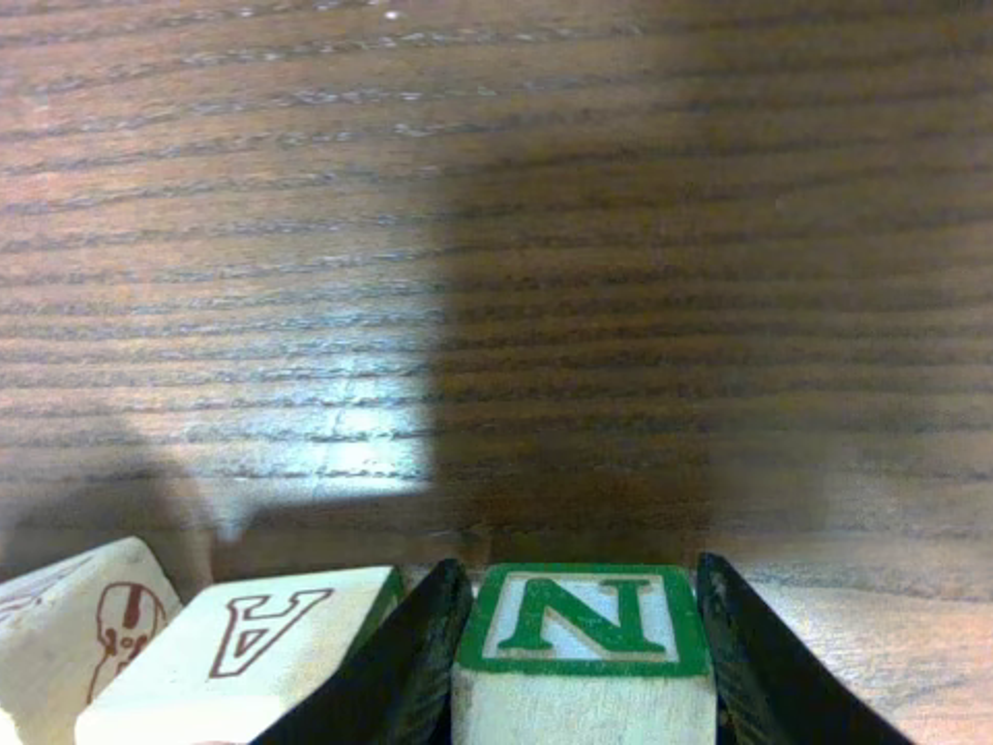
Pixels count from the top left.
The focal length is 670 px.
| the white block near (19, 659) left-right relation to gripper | left |
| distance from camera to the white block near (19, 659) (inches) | 3 |
